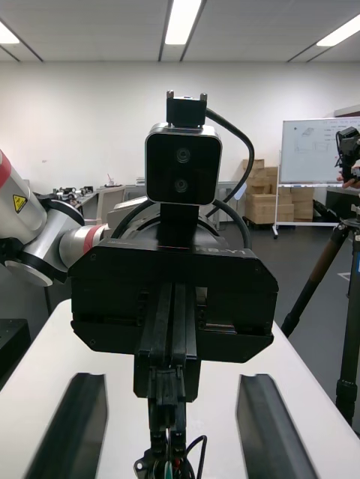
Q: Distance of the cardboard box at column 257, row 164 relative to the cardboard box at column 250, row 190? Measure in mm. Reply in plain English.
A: Close to 448 millimeters.
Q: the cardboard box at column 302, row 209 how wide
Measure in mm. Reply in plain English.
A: Something like 299 millimeters.
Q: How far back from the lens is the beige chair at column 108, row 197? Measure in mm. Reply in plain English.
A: 2880 millimeters.
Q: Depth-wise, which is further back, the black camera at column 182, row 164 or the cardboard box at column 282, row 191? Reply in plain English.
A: Looks like the cardboard box.
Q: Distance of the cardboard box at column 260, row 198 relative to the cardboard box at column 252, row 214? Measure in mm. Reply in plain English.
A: I'd say 318 millimeters.
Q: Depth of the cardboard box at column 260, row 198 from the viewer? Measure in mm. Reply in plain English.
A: The cardboard box at column 260, row 198 sits about 4706 millimeters away.
